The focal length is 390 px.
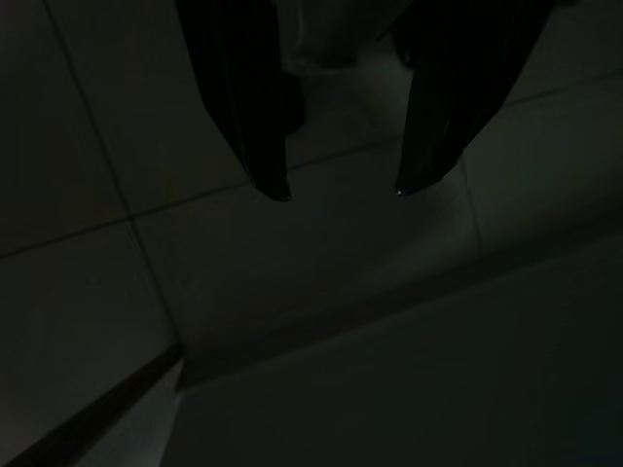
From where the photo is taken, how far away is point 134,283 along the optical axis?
2.173ft

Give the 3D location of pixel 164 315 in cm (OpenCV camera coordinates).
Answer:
(-26.0, 13.3, 67.9)

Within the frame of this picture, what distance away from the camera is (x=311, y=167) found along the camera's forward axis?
677 millimetres

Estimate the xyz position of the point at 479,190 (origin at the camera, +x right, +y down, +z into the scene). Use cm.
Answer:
(33.9, -10.1, 77.8)

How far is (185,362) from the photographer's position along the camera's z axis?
2.249ft

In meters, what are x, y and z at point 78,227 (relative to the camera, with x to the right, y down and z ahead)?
(-0.389, -0.022, 0.637)

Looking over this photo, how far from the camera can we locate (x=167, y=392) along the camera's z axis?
22.98 inches

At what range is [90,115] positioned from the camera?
61.2cm

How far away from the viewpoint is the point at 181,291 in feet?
2.217

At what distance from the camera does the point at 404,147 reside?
10.0cm

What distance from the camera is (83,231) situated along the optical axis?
0.639 m

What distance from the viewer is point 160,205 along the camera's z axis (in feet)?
2.114

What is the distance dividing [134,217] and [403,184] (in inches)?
24.85
